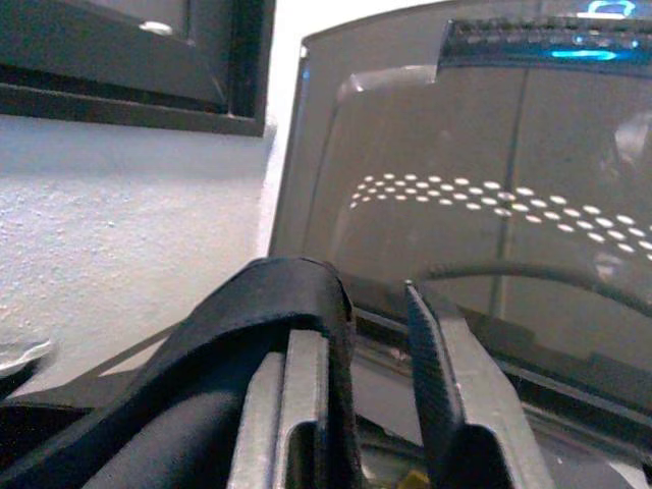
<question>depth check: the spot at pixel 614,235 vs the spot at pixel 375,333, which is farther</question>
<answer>The spot at pixel 375,333.</answer>
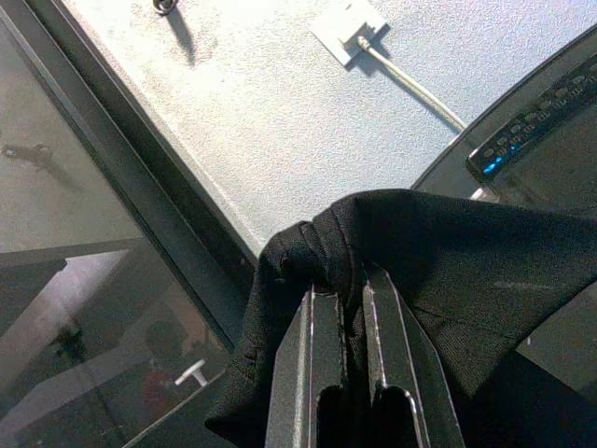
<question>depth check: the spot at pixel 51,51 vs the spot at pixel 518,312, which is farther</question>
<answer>The spot at pixel 51,51.</answer>
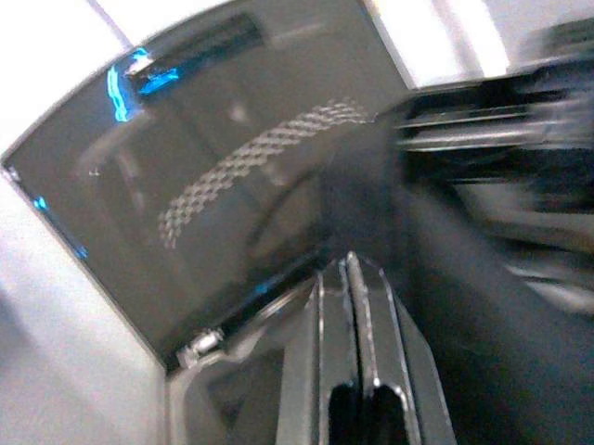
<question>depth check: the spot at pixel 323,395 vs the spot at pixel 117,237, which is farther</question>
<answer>The spot at pixel 117,237.</answer>
